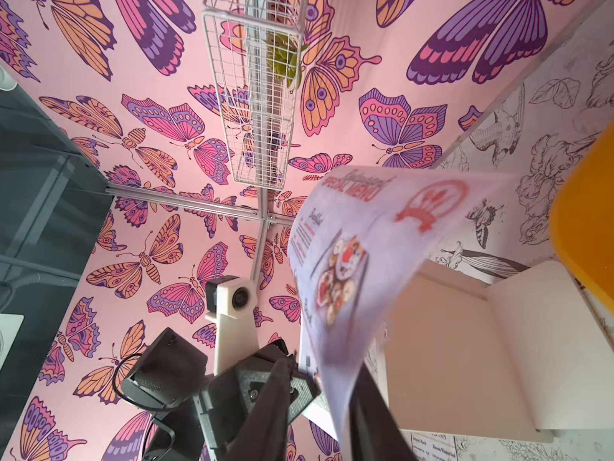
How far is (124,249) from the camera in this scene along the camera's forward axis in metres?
0.901

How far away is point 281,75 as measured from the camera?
309mm

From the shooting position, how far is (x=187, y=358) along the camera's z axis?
29.6 centimetres

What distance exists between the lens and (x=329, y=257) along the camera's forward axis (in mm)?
116

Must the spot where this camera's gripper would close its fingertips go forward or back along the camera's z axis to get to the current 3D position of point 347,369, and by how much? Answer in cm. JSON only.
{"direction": "back", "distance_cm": 1.9}

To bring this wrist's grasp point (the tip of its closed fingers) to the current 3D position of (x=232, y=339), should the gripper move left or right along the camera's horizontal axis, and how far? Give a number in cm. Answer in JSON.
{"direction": "left", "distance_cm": 7.8}

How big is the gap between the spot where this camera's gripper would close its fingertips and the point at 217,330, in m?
0.187

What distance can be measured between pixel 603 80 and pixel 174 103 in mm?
686

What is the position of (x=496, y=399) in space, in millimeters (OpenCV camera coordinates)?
(196, 162, 262)

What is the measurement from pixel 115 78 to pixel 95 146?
316 mm

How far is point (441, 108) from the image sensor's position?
1.557 feet

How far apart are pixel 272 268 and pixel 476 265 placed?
68.1cm

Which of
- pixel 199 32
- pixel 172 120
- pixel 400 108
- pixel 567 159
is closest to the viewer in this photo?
pixel 567 159

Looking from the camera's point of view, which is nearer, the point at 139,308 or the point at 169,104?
the point at 169,104

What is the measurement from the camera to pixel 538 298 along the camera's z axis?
11.57 inches

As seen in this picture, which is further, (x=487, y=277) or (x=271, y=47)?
(x=487, y=277)

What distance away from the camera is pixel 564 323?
26.7 centimetres

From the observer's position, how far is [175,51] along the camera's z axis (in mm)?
458

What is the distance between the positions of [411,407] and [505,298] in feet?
0.685

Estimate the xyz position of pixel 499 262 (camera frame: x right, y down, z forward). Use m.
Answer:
(0.281, 0.043, 0.368)

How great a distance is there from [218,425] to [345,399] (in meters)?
0.212

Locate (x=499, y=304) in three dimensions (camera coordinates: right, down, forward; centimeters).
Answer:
(25.2, 8.9, 33.0)

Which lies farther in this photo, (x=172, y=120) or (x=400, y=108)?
(x=172, y=120)

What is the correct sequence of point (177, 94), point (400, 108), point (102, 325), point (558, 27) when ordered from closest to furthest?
point (558, 27)
point (400, 108)
point (177, 94)
point (102, 325)

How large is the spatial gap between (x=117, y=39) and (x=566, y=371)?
76.9 cm

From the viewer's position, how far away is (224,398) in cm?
23.2

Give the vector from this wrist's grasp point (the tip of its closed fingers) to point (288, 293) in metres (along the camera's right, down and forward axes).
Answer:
(-0.068, 0.160, 0.840)
